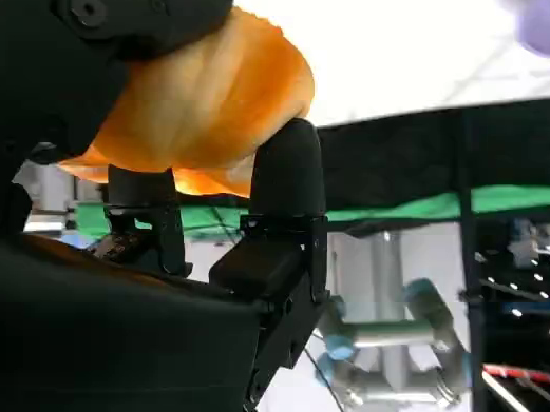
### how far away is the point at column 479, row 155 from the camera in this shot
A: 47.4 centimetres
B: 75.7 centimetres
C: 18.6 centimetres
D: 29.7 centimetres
B

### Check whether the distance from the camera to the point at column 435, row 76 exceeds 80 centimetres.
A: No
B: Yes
A

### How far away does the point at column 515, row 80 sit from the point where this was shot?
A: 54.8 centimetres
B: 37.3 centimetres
B

